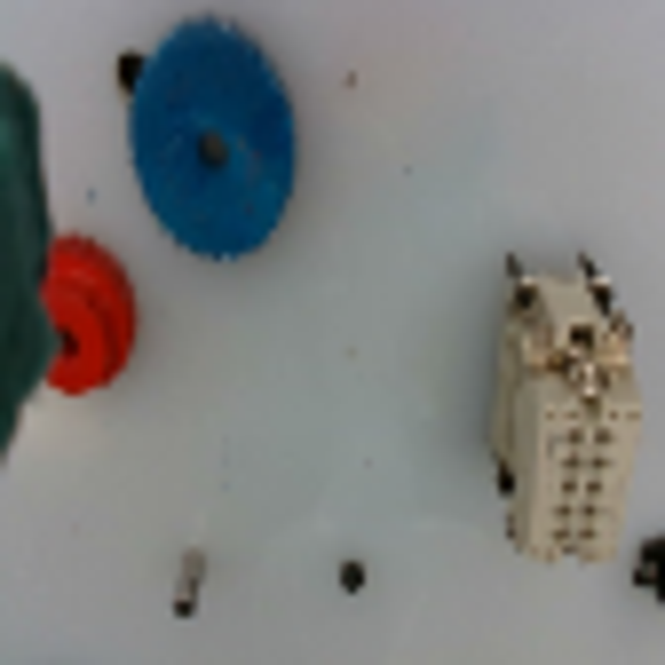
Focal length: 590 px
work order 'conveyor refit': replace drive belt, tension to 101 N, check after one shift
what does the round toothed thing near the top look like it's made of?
it looks like it's made of plastic.
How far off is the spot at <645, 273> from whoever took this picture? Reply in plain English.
The spot at <645, 273> sits about 11.4 in away.
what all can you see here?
there's a blue gear, a red round part, a beige connector, a few small dark or metallic bits and something green at the left edge, all on a pale surface.
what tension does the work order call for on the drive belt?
101 N
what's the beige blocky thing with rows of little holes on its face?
looks like an electrical connector
